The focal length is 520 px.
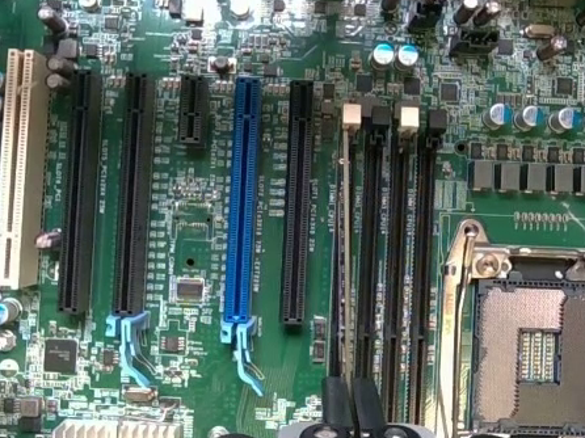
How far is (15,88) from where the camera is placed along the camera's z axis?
18.5 cm

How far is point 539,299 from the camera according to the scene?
0.197 metres

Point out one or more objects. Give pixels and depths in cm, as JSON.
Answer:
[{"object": "processor socket", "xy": [538, 353], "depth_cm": 19.7}]

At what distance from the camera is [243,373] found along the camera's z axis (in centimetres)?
18.5

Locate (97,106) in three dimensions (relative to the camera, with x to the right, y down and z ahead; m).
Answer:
(-0.074, -0.043, 0.197)

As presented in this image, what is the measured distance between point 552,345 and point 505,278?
32 mm

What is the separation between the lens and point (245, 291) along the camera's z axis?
7.59 inches

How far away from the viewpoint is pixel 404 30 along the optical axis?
0.654 ft

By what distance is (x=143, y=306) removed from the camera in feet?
0.654

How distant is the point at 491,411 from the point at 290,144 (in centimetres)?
12.7

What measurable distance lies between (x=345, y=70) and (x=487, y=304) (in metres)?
0.106

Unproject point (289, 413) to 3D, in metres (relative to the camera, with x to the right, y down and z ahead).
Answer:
(-0.001, 0.074, 0.199)

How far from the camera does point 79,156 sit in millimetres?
195

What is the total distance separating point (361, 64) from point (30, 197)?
0.437 feet

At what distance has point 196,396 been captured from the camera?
0.655 ft
